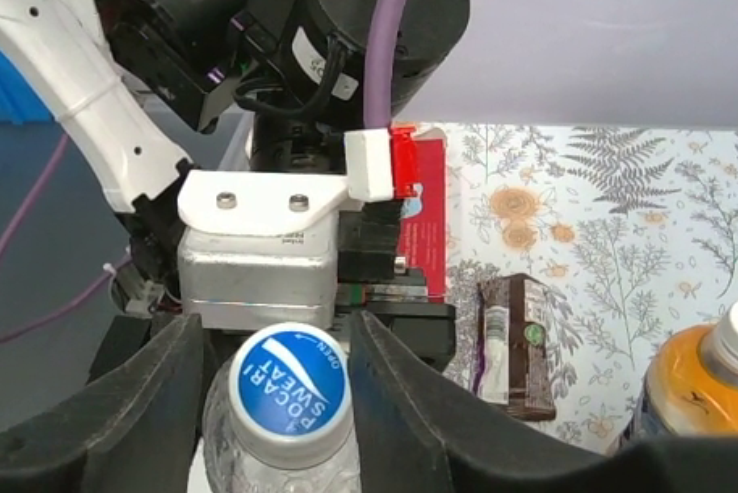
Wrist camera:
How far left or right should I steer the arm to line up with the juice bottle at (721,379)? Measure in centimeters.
19.6 cm right or so.
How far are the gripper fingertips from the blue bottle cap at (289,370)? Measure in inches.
About 0.4 in.
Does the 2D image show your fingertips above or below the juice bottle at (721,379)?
The fingertips appear above the juice bottle at (721,379) in the 2D image.
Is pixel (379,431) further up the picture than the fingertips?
No.
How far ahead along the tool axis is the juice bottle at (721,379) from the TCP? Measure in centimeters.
Around 5.3 cm to go.
